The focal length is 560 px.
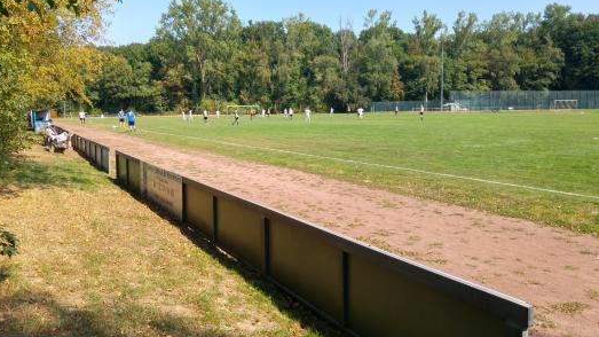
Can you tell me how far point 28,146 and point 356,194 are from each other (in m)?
7.90

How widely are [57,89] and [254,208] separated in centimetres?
2360

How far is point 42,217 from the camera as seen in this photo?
10460 millimetres

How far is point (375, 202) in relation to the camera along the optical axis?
12.1 meters

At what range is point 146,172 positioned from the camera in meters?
13.1

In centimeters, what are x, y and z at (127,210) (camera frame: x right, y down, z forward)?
(-369, 90, 1190)

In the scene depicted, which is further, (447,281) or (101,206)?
(101,206)

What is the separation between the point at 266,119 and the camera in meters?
74.0

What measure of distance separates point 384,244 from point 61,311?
4.68m

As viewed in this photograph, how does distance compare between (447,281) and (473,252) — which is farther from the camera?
(473,252)

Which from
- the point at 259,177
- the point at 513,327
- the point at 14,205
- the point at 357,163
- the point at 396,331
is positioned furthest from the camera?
the point at 357,163

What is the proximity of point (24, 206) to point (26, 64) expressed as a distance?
4.56 m

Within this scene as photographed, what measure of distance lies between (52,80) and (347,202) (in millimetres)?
19702

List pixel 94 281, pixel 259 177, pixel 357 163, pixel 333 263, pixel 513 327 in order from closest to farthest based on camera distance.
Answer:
pixel 513 327, pixel 333 263, pixel 94 281, pixel 259 177, pixel 357 163

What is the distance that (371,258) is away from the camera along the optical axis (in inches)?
195

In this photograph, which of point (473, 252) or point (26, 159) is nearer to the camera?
point (473, 252)

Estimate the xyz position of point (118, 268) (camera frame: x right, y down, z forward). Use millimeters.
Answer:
(-2439, 1351, 7475)

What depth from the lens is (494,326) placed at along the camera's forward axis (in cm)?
374

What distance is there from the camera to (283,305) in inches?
257

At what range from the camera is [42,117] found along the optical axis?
134 ft

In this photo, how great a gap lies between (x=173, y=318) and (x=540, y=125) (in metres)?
43.0

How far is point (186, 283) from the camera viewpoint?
706cm

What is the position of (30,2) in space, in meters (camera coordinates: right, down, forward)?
(-2.59, -1.59, 5.32)
